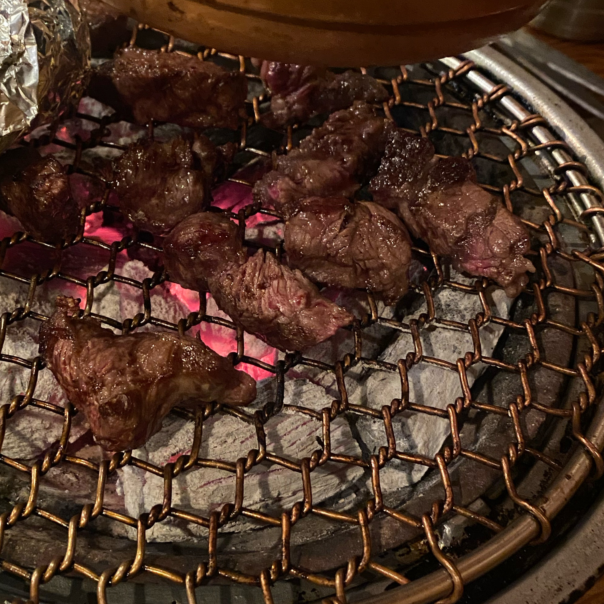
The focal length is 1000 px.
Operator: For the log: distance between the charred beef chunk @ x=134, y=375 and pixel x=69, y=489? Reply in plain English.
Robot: The distance of the charred beef chunk @ x=134, y=375 from pixel x=69, y=489 is about 45mm.
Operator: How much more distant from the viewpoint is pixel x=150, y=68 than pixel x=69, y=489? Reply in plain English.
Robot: From the camera, pixel x=150, y=68 is more distant than pixel x=69, y=489 by 64mm.
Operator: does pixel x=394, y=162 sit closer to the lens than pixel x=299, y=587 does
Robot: no
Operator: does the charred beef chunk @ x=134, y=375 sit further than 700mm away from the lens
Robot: no
